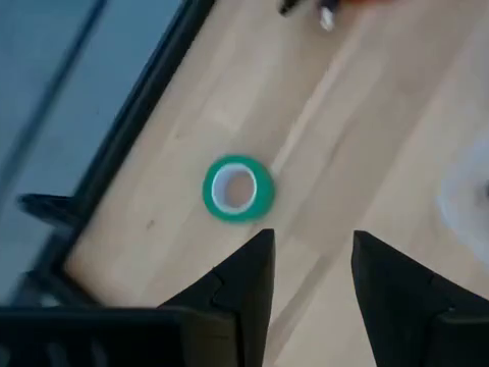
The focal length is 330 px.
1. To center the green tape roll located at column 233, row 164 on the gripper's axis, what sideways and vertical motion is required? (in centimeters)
5.2 cm left; 2.6 cm down
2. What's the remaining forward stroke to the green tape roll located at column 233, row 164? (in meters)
0.183 m
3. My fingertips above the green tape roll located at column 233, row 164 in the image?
no
